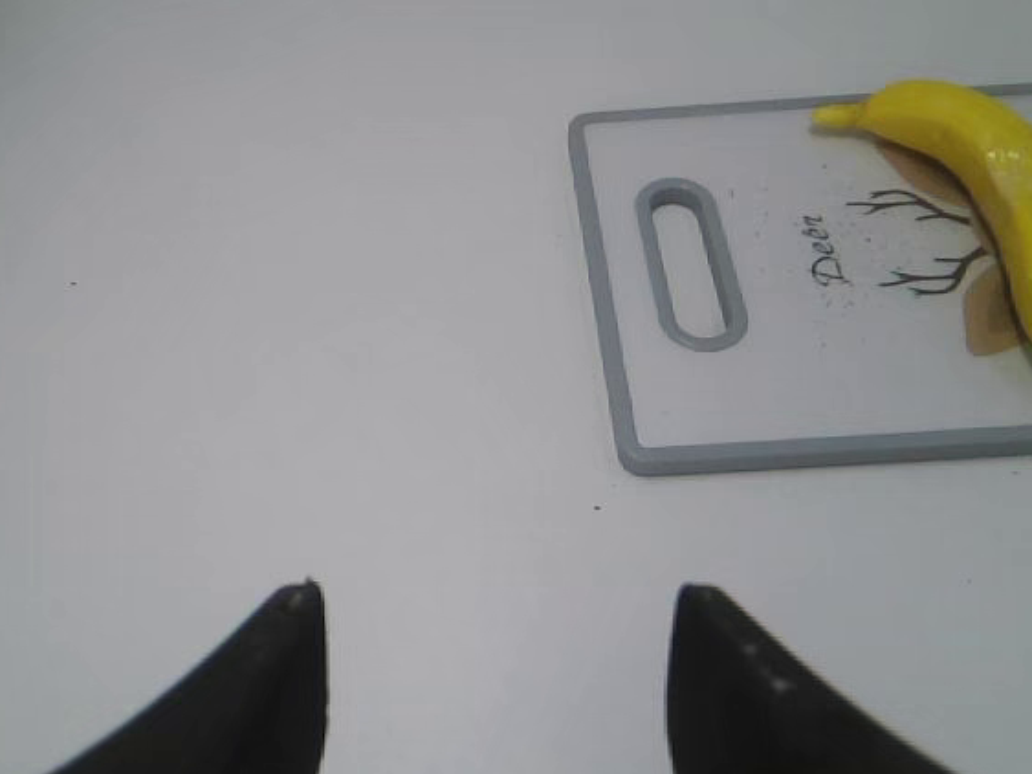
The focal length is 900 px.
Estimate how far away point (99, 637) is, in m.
0.351
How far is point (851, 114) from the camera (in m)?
0.470
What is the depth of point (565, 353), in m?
0.417
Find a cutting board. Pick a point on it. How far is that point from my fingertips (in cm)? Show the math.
Where the fingertips would meet: at (497, 656), depth ≈ 12.0 cm
Cutting board: at (798, 283), depth ≈ 42.5 cm
Ahead = object depth - fingertip depth = 42.5 - 12.0 = 30.5 cm
Right of the fingertips ≈ 14.7 cm
Down from the fingertips ≈ -9.3 cm
Distance = √(ahead² + right² + down²) = √(30.5² + 14.7² + (-9.3)²) = 35.1 cm
